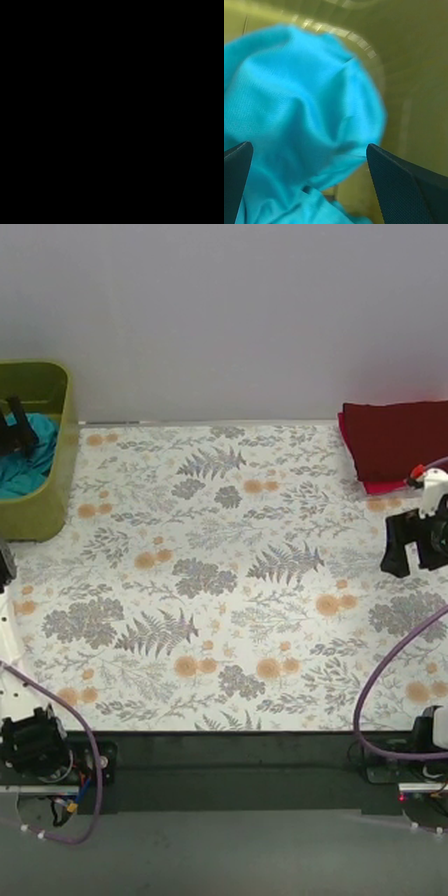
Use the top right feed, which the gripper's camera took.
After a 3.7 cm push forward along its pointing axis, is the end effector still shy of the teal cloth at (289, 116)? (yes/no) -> no
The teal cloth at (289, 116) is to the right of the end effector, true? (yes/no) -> no
